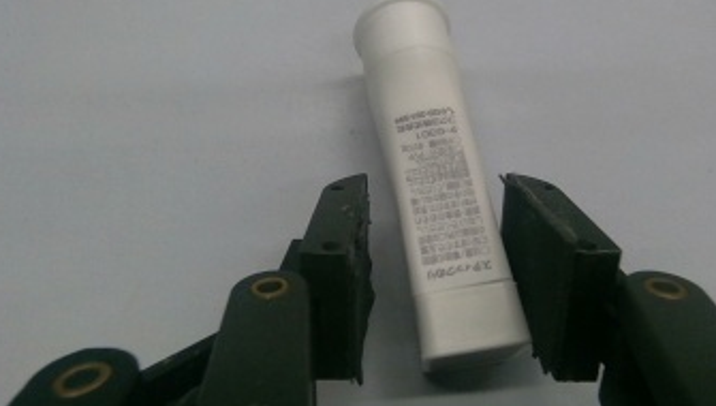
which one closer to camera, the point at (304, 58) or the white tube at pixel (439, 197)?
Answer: the white tube at pixel (439, 197)
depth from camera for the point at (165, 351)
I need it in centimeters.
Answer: 10.2 cm from the camera.
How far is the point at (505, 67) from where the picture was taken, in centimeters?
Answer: That's 14.2 cm.
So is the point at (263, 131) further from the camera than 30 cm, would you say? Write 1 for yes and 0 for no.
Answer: 0
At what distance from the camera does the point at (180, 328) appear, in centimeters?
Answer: Looks like 10.6 cm.
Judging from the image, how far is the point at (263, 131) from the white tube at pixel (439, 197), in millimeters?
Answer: The distance is about 64 mm.
